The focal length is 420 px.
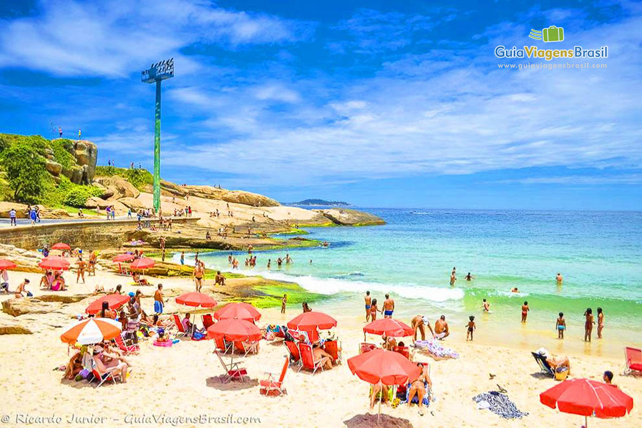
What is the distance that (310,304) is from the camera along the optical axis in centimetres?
2055

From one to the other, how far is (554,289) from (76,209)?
47.3 m

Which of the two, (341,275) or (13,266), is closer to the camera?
(13,266)

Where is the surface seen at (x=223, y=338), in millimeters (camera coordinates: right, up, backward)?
(-2560, -3280, -11156)

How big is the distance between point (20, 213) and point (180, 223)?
1529 cm

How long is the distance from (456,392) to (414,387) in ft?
5.31

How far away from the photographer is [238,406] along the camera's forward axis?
8.62 m

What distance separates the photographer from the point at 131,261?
26.5 m

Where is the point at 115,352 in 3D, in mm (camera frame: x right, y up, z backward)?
(-4797, -3238, -9867)

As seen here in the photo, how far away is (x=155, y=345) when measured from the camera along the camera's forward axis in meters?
12.3

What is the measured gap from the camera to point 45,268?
18625 millimetres

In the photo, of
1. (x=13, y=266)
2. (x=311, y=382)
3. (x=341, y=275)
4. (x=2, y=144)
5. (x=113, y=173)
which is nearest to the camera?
(x=311, y=382)

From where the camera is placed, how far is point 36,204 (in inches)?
1683

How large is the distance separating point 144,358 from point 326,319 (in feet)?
16.3

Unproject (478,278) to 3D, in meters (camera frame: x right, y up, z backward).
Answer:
(10.88, -4.45, -29.20)

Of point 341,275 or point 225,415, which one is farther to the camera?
point 341,275

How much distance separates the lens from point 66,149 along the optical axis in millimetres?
60156

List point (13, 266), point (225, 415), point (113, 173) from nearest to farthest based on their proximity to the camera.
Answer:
point (225, 415) < point (13, 266) < point (113, 173)

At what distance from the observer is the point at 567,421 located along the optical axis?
28.5ft

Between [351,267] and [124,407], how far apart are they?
26.1m

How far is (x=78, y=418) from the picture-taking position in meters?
7.61

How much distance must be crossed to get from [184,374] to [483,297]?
1733 centimetres

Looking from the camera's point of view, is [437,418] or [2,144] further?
[2,144]
